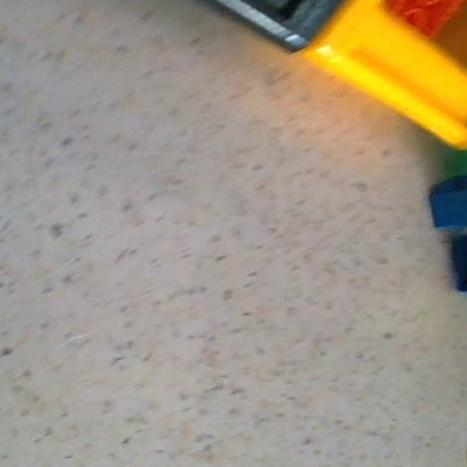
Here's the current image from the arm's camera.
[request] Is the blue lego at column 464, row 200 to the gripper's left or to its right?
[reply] right
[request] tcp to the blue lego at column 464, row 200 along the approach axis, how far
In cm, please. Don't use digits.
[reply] nineteen centimetres
